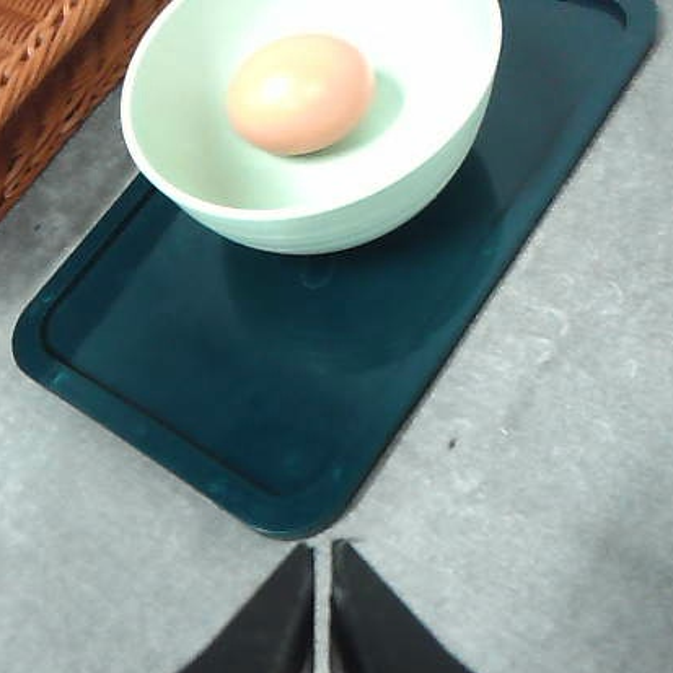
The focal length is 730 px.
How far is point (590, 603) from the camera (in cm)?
22.1
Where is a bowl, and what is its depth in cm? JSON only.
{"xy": [431, 74], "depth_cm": 28.2}
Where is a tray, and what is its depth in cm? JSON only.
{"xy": [261, 373], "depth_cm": 27.4}
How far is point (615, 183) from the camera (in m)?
0.276
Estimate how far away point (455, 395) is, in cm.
25.8
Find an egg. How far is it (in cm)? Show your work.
Pixel: (300, 93)
Opposite edges: (227, 94), (372, 94)
Apparent span = 372 - 227 = 145 px
True span: about 5.7 cm
Depth = focal length * true span / apparent span = 730 * 5.7 / 145 = 28.7 cm
